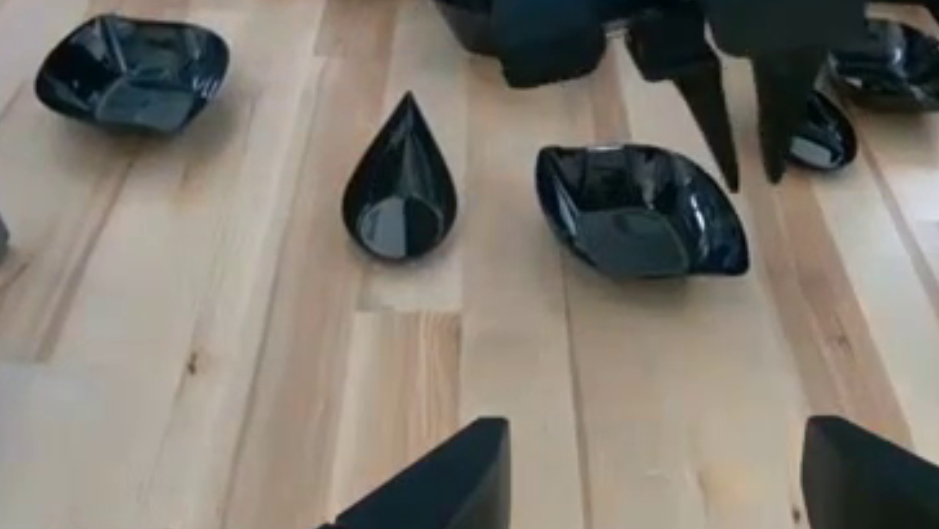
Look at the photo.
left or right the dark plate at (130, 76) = left
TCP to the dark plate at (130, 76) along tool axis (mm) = 323
